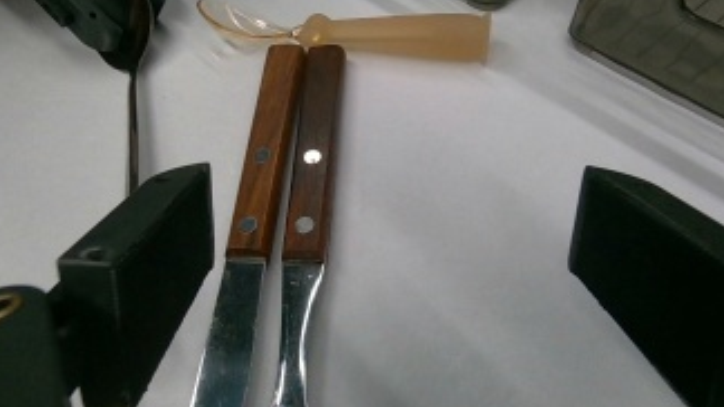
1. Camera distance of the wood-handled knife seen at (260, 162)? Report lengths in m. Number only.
0.165
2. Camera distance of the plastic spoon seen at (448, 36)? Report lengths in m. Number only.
0.195
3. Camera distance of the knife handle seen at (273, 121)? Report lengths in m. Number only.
0.177
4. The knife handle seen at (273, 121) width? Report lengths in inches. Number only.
0.5
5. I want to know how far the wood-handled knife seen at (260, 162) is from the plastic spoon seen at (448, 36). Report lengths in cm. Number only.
9.1
